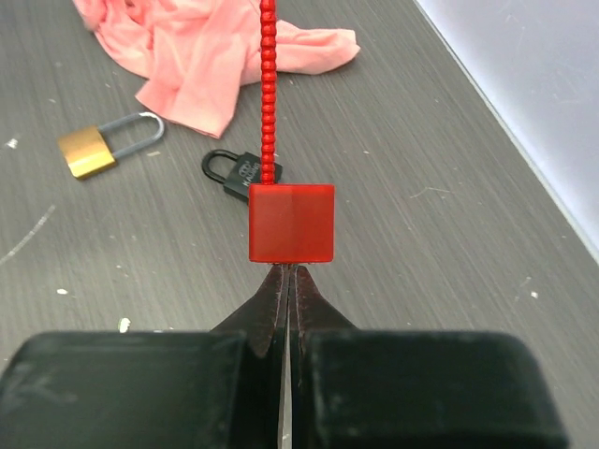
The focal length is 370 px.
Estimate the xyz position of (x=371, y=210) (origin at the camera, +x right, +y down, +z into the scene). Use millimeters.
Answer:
(92, -21, 441)

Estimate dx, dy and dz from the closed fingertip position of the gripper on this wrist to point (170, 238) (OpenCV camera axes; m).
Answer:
(-0.131, -0.007, 0.247)

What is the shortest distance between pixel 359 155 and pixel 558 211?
0.892 ft

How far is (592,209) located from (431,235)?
0.22m

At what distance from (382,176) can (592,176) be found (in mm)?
263

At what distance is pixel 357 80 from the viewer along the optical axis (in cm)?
51.3

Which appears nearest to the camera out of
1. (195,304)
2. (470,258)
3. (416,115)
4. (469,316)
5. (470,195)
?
(195,304)

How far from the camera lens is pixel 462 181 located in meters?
0.47

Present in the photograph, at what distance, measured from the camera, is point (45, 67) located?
45.6cm

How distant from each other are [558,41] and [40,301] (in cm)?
64.4

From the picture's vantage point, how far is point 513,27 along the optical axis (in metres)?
0.48

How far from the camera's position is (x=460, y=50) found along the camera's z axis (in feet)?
1.83

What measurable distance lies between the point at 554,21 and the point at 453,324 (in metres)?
0.38

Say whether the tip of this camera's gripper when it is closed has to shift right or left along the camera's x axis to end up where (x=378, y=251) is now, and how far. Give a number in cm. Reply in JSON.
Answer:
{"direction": "right", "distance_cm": 9.9}

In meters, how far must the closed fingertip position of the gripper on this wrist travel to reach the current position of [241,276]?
0.25

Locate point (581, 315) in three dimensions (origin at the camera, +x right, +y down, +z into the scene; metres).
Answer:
(0.337, 0.102, 0.427)

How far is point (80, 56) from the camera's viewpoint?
0.47 m

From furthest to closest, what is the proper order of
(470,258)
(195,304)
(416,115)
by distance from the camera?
(416,115)
(470,258)
(195,304)

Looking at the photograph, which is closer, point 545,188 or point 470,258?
point 470,258

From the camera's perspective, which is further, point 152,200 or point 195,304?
point 152,200

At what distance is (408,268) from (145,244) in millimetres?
292

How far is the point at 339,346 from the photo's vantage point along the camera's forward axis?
34 millimetres

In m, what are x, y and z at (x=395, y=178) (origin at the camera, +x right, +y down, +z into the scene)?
(0.127, -0.064, 0.462)

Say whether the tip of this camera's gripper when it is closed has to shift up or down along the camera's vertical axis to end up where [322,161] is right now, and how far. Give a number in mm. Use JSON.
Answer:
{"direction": "up", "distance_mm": 101}

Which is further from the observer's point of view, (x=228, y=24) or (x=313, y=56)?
(x=313, y=56)

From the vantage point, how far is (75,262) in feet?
1.23

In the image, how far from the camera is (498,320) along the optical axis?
0.41 m
